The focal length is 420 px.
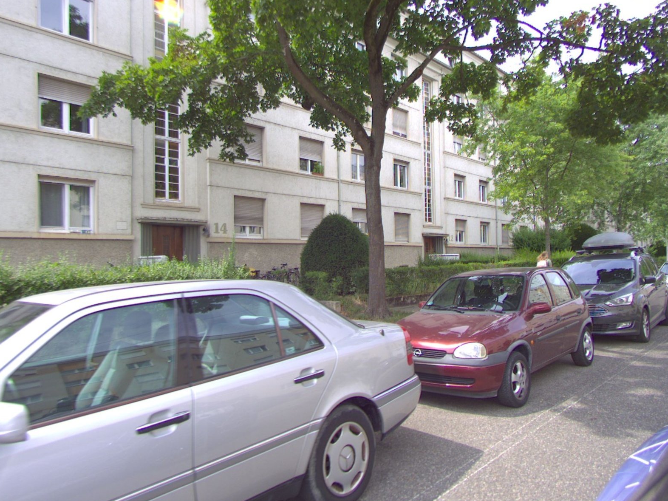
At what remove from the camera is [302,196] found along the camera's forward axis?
19.5 metres

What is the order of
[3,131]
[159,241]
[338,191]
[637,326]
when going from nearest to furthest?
[637,326] → [3,131] → [159,241] → [338,191]

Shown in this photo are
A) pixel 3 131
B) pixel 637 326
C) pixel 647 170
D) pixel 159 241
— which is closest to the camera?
pixel 637 326

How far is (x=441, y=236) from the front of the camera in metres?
28.1

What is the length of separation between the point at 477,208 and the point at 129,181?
2449 cm

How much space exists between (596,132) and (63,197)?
15001 mm

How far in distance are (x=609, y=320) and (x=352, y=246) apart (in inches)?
293

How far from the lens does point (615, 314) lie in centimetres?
774

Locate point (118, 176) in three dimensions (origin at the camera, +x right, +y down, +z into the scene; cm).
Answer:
(-728, -241, 1373)

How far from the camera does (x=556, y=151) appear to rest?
17.3 metres

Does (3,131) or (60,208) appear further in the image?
(60,208)

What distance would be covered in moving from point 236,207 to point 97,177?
213 inches

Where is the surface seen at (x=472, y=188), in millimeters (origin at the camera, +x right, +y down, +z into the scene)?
(9828, -4231, 30847)

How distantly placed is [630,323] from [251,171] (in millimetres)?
13785

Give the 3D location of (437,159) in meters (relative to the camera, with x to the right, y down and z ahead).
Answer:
(6.70, -5.72, 28.12)

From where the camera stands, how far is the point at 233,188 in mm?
16896

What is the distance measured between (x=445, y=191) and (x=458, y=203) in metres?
1.58

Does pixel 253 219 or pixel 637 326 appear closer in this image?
pixel 637 326

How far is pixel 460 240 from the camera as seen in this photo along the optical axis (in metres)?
29.9

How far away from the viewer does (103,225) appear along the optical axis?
43.8 feet

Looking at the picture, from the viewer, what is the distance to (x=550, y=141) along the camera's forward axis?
16.8 meters

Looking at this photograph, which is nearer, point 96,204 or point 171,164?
point 96,204

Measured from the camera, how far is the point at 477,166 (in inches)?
1236
